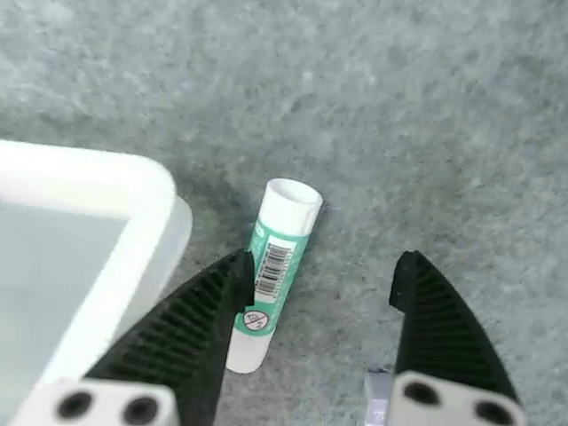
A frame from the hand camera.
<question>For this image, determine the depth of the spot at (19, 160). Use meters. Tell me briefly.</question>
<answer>The camera sees the spot at (19, 160) at a depth of 0.132 m.</answer>
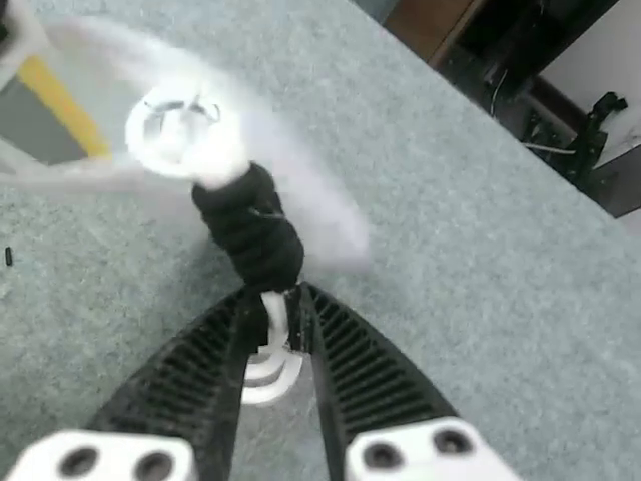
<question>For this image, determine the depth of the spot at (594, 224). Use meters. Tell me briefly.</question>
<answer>The camera sees the spot at (594, 224) at a depth of 0.452 m.</answer>
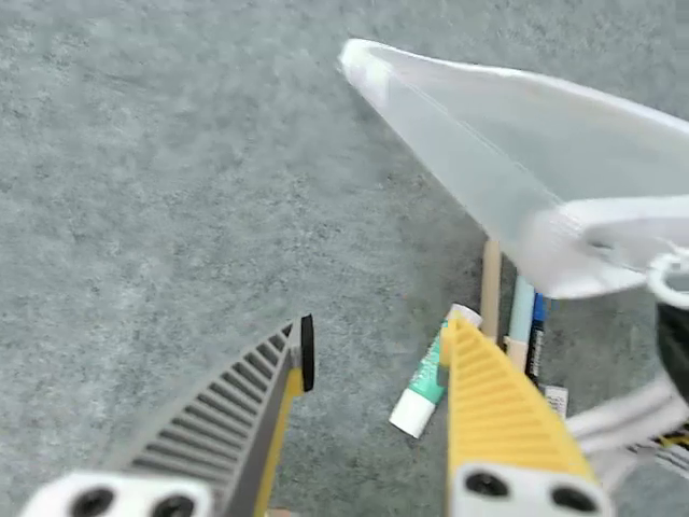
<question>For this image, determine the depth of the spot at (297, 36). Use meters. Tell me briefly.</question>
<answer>The camera sees the spot at (297, 36) at a depth of 0.304 m.</answer>
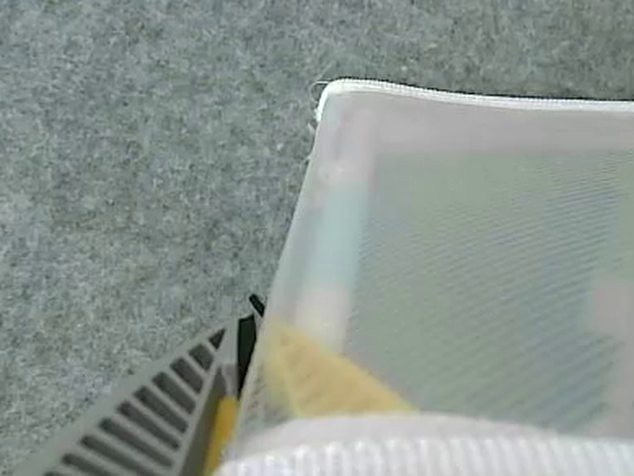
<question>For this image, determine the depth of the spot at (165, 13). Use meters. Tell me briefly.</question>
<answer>The camera sees the spot at (165, 13) at a depth of 0.246 m.</answer>
